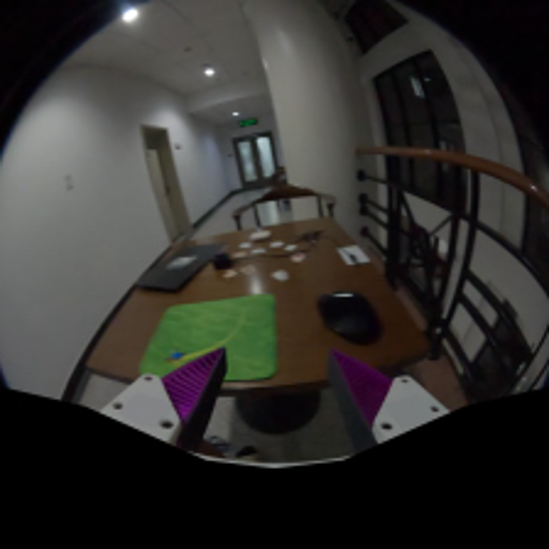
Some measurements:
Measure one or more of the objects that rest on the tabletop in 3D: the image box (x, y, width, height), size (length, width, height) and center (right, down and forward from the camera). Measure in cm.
- black computer mouse: [319, 292, 63, 54]; [10.1, 4.2, 6.4]; [11.8, 7.0, 30.9] cm

